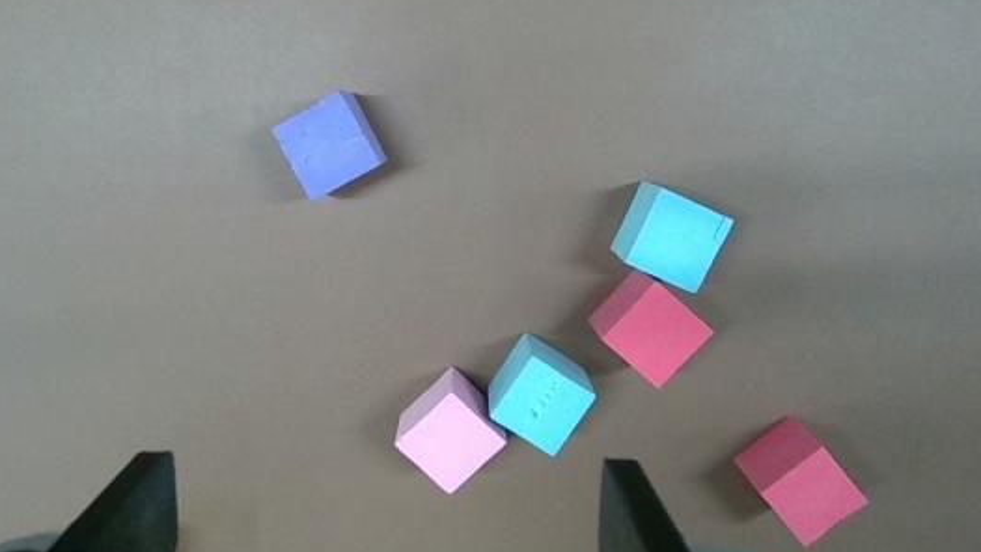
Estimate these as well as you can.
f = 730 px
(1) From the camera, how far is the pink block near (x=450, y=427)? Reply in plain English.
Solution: Seen from the camera, the pink block near (x=450, y=427) lies at a depth of 0.556 meters.
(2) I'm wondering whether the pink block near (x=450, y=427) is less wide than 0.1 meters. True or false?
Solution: true
